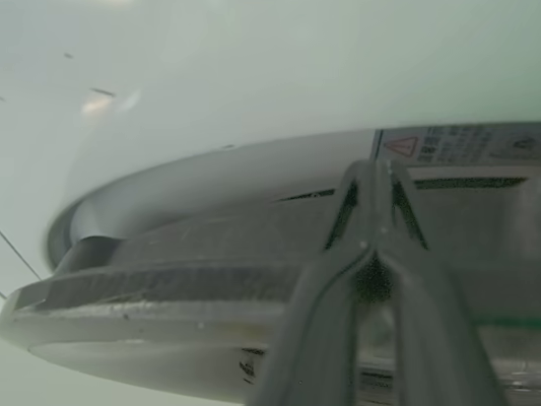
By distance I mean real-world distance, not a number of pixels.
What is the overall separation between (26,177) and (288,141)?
0.091 m

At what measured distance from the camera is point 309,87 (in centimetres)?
10.8

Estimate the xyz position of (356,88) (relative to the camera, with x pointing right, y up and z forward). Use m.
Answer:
(0.018, 0.025, 0.106)

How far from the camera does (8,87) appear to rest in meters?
0.126

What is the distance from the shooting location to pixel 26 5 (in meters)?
0.100

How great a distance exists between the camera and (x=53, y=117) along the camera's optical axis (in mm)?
135

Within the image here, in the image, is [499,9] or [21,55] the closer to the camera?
[499,9]

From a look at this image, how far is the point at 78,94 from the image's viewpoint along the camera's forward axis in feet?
0.408

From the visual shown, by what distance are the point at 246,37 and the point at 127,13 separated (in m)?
0.022

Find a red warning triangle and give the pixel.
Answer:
(401, 146)

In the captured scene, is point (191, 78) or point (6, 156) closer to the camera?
point (191, 78)

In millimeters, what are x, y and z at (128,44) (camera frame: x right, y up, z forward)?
(-28, 32, 105)

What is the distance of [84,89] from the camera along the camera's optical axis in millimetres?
122

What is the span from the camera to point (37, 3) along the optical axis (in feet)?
0.324

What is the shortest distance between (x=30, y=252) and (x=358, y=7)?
0.208m

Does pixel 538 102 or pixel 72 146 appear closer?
pixel 538 102

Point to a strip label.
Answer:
(525, 143)

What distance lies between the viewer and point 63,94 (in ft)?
0.411
